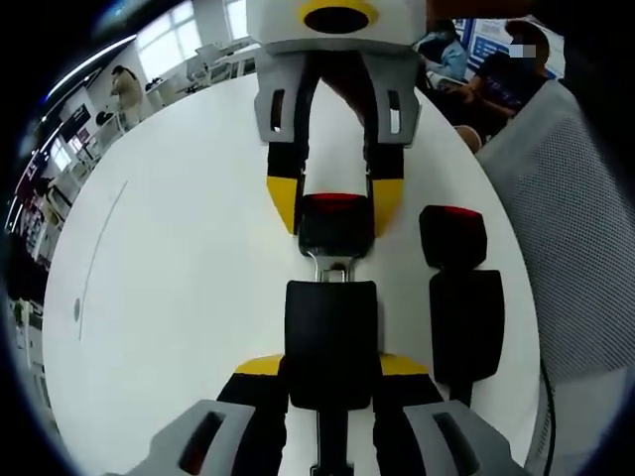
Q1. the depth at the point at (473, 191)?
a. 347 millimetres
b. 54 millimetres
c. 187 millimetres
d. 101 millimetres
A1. c

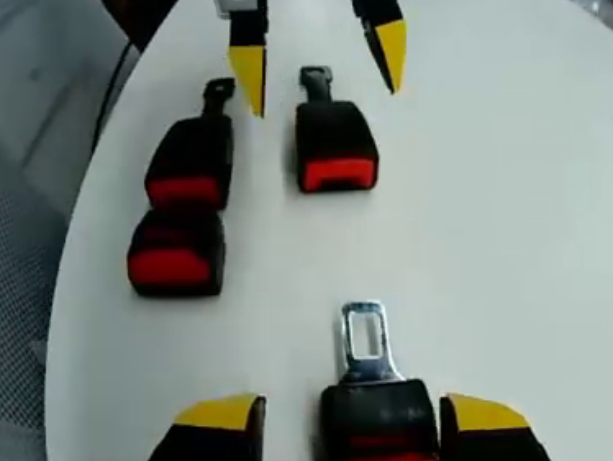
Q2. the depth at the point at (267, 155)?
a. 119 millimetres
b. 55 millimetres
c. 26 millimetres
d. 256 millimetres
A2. d

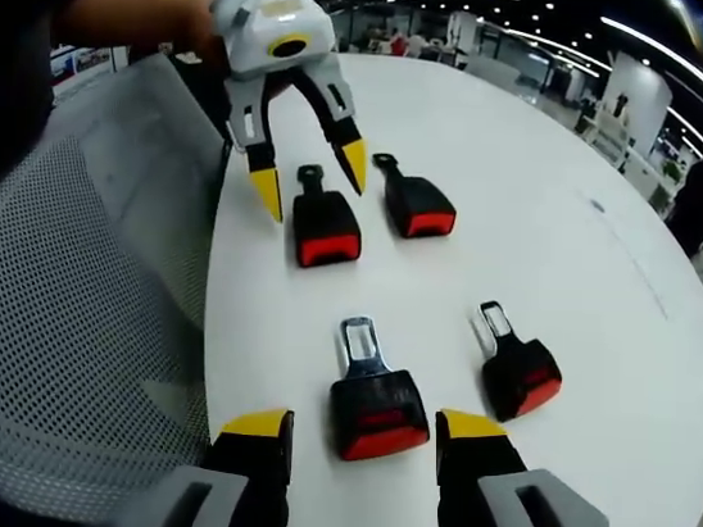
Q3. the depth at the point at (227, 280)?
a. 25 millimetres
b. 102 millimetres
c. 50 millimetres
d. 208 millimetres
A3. d

